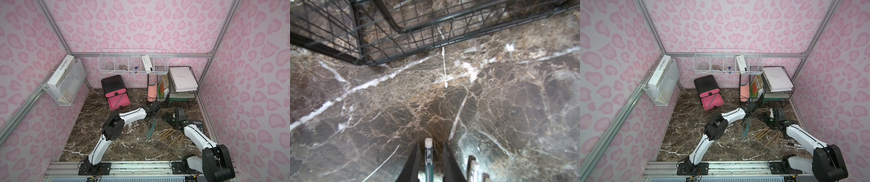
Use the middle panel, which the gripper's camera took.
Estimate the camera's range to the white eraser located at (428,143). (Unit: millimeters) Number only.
91
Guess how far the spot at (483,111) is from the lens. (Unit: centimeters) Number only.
9.2
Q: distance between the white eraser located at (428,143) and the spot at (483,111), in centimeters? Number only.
5.6
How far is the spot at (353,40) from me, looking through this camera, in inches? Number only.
3.7
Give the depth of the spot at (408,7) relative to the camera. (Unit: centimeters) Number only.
9.2
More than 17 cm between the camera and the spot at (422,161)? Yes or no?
no
